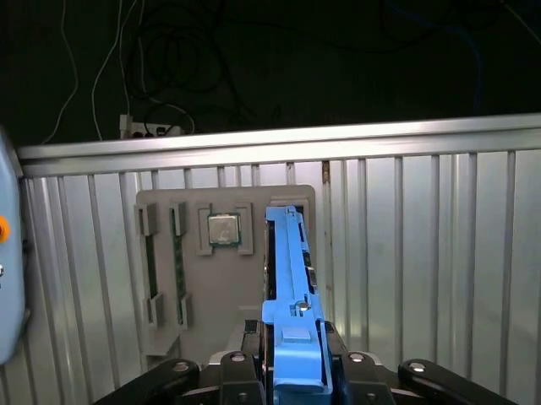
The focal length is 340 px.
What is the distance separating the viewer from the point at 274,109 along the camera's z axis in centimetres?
118.1

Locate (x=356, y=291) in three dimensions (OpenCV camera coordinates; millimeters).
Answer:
(101, 100, 392)

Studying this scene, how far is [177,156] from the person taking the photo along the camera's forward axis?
38.8 cm

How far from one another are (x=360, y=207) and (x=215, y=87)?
96.1 centimetres

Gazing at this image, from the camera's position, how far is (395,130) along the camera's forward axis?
0.36 meters

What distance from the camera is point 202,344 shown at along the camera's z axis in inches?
16.07

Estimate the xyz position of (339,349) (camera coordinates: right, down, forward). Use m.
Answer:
(0.024, 0.051, 0.118)

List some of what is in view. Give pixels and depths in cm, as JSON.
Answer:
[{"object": "ribbed aluminium counter", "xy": [423, 252], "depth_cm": 38.0}, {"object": "pale grey moulded fixture plate", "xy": [168, 287], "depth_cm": 40.0}, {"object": "square silver processor chip", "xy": [224, 227], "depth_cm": 37.5}]

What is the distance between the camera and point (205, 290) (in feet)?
1.31

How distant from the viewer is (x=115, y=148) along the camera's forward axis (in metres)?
0.39

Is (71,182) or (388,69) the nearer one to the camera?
(71,182)

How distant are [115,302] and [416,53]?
3.871ft

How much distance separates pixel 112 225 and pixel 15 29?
1.32m

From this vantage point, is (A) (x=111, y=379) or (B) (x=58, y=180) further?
(A) (x=111, y=379)

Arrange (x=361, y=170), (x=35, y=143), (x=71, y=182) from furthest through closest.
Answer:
1. (x=35, y=143)
2. (x=71, y=182)
3. (x=361, y=170)

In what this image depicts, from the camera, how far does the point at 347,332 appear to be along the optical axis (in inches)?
15.74

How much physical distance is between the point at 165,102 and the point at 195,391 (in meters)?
1.25

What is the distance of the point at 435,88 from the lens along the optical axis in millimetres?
1138
